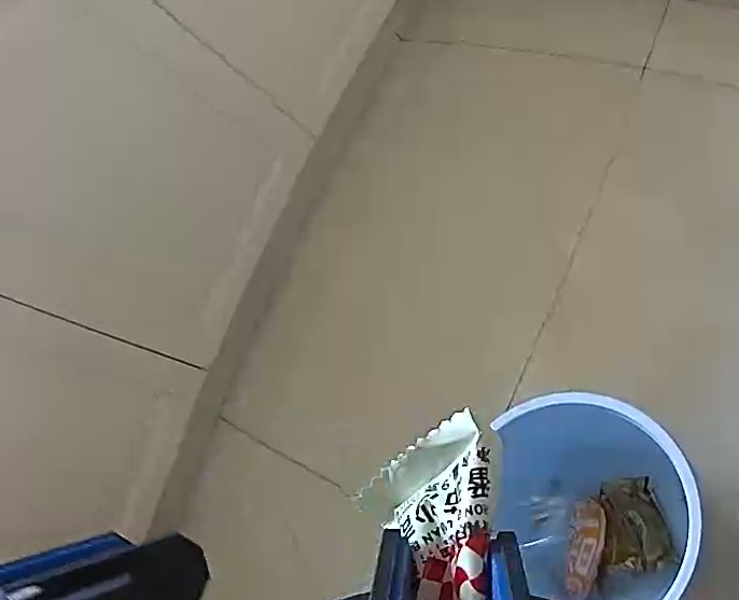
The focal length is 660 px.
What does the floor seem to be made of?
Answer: Smooth beige tiles
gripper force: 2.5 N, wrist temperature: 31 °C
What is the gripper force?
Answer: 2.5 N
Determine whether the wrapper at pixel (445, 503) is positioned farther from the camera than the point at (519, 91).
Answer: nope
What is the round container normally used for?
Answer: Holding trash
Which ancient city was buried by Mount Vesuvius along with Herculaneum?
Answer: Pompeii was buried along with Herculaneum when Vesuvius erupted in 79 AD.
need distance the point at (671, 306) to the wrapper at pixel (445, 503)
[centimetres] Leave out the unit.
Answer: 77
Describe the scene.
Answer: A gripper with blue and black parts holds a torn wrapper with dark printed characters and a red and white checked pattern. Beside it is a light blue, round bin with a few other wrappers inside. The surroundings are plain beige tiles with thin dark joints.
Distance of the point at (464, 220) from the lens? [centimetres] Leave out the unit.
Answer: 100
